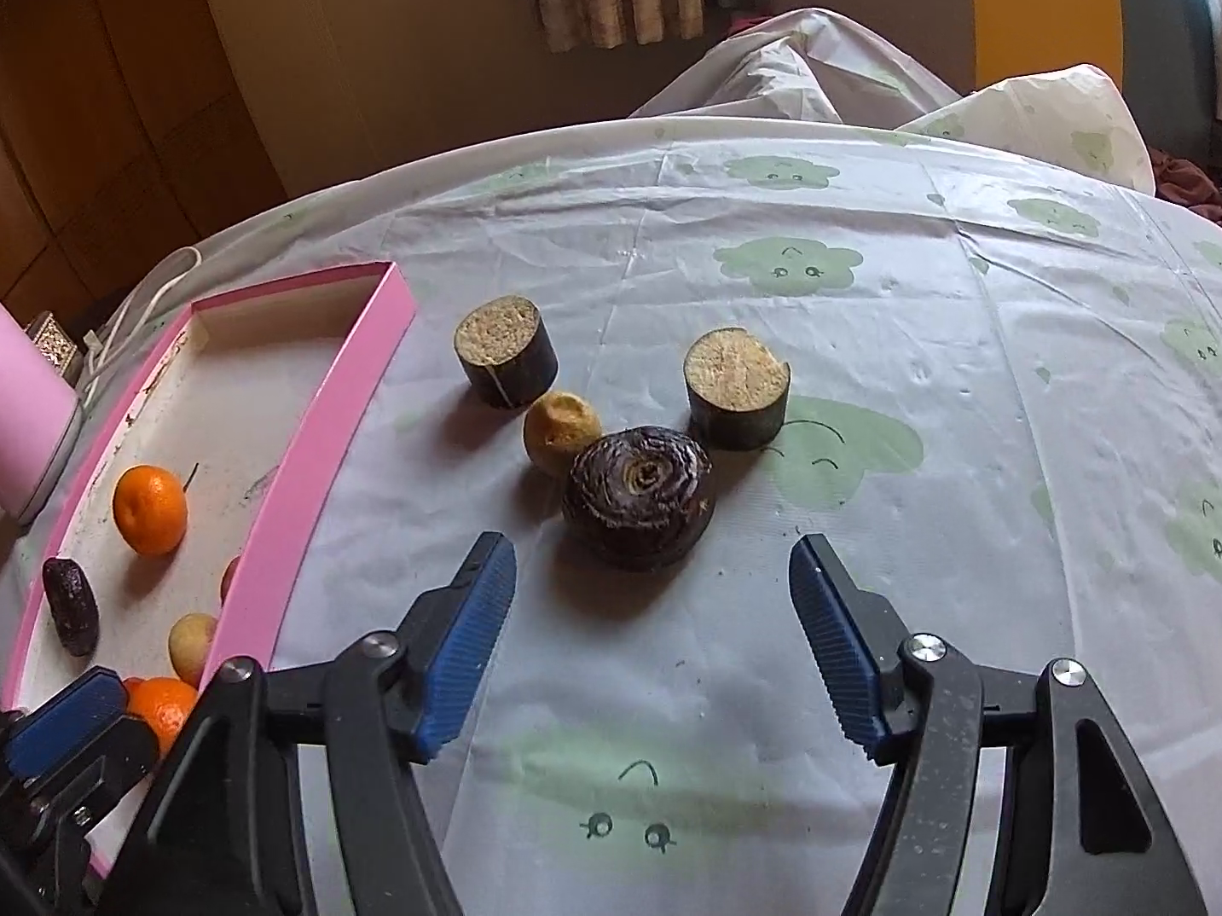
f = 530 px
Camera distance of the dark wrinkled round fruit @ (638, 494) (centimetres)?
~14cm
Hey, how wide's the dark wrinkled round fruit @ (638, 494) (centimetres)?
~4cm
